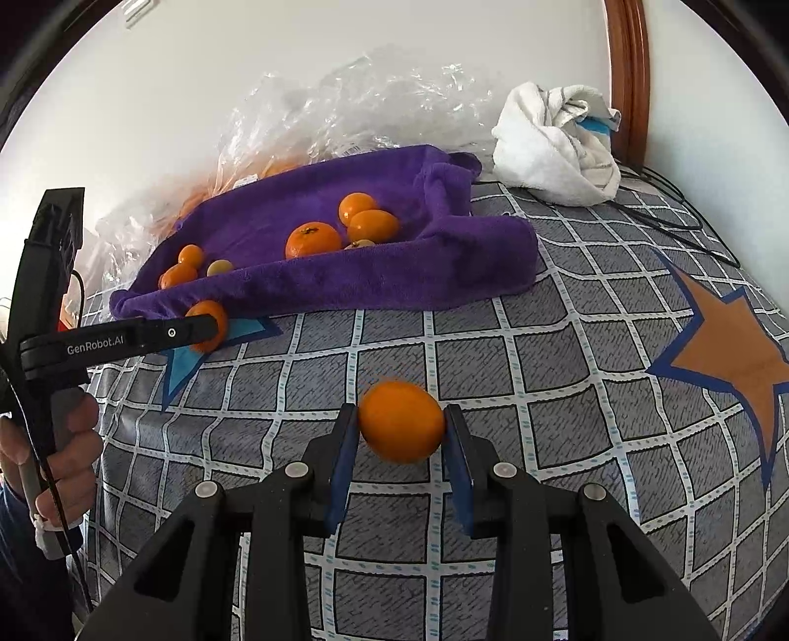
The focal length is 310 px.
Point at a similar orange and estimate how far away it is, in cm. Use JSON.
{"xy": [401, 421], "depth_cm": 10.3}
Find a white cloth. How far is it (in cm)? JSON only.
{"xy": [543, 152], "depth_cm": 20.5}
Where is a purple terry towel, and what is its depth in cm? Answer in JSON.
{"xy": [448, 257], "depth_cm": 16.7}
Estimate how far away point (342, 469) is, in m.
0.083
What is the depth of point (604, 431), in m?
0.109
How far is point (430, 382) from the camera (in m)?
0.150
